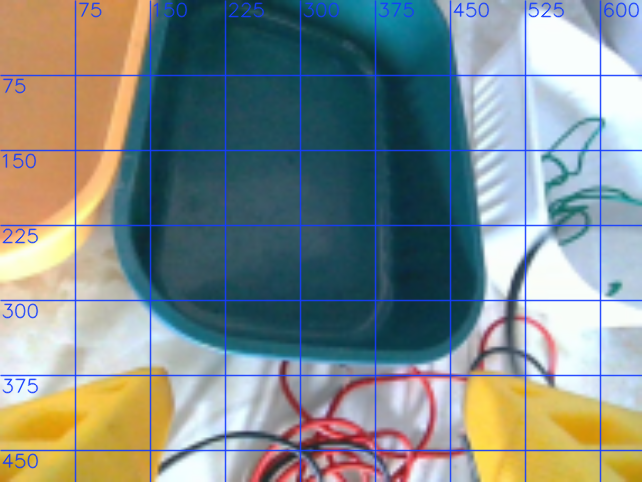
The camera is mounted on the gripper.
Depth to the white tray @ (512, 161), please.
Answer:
26 cm
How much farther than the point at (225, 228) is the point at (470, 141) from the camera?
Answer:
11 cm
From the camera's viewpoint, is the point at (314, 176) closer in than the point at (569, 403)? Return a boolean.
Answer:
False
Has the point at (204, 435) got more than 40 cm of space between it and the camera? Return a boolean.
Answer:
False
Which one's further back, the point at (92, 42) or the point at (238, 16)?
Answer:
The point at (238, 16)
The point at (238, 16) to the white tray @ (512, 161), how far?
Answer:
21 cm
